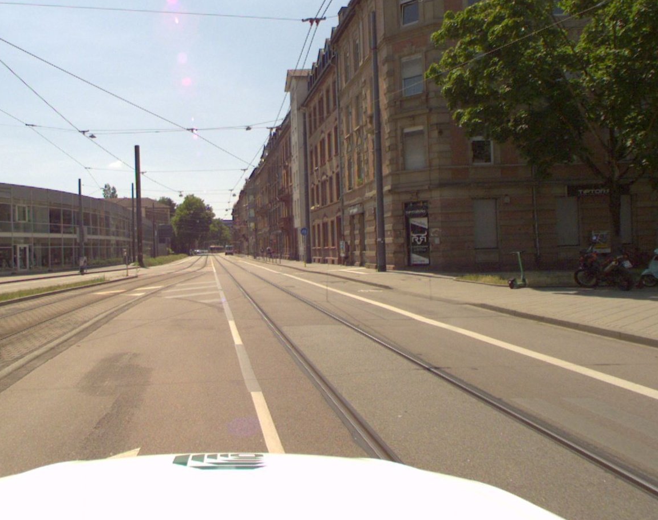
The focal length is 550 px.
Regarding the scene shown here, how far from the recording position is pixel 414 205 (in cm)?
2957

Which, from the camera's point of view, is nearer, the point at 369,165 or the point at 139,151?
the point at 369,165

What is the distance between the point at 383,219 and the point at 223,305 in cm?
1668

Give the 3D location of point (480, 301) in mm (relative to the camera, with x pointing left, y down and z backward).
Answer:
(-3601, 995, -15090)

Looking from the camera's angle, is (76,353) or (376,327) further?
(376,327)

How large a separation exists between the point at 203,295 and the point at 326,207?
26.9 m

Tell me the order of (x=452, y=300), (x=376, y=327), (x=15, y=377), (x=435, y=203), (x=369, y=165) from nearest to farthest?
1. (x=15, y=377)
2. (x=376, y=327)
3. (x=452, y=300)
4. (x=435, y=203)
5. (x=369, y=165)

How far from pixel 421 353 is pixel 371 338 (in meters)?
1.51

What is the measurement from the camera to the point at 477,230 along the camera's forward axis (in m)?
28.5

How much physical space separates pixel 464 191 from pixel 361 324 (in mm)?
18229

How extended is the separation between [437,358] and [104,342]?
521 cm

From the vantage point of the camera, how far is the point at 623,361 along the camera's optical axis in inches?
318

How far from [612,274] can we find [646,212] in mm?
14126

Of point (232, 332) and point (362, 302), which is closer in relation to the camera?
point (232, 332)

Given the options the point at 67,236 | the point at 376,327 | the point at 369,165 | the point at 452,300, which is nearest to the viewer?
the point at 376,327

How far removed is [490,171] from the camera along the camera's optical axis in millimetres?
28212

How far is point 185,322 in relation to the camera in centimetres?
1119

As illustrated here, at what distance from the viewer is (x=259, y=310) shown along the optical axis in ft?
43.8

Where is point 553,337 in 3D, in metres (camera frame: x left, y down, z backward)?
(-3.46, 1.22, -9.96)

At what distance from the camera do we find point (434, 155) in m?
27.3

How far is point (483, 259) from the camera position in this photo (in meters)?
28.4

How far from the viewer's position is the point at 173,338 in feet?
30.4

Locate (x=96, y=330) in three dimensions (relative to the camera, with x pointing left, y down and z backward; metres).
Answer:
(4.49, 1.36, -10.07)
